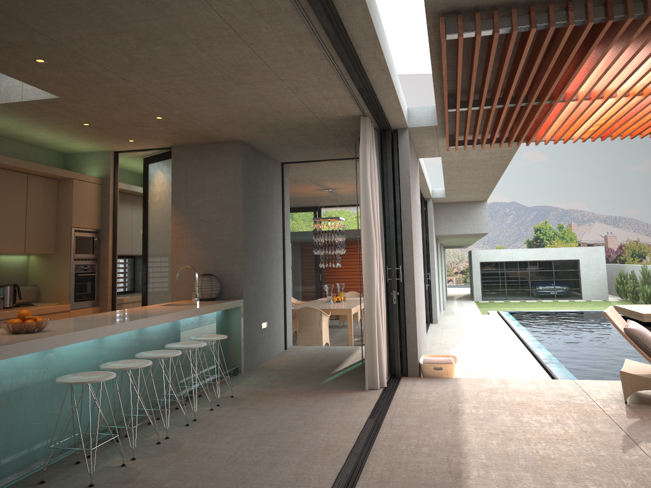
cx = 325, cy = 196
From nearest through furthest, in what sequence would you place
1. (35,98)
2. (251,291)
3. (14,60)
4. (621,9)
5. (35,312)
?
(621,9), (14,60), (35,98), (35,312), (251,291)

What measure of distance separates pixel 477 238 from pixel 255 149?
1410 cm

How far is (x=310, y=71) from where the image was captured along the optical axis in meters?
4.76

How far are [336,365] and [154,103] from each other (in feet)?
13.2

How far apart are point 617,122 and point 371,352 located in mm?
3771

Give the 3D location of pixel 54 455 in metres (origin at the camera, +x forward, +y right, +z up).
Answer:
(3.75, -1.81, -1.72)

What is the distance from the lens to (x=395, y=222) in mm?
7093

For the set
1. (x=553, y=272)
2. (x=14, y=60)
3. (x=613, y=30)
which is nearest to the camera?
(x=613, y=30)

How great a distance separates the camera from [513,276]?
30.6 metres

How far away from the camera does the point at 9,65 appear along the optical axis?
14.6ft

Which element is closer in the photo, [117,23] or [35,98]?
[117,23]

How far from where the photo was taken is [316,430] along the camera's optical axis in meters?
4.51

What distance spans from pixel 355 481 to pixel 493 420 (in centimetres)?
177

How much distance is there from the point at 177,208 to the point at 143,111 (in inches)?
74.9

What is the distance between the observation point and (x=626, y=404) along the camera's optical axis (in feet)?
16.8

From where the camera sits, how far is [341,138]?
7.37 m

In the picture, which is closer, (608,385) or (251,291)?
(608,385)

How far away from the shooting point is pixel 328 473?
11.8 feet

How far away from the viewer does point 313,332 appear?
9.88 meters

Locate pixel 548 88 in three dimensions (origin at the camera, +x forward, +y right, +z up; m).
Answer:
(4.90, 1.94, 0.95)

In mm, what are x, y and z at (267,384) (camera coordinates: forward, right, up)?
(6292, -651, -2098)

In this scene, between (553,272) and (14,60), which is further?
(553,272)

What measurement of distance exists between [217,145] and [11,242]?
266 centimetres
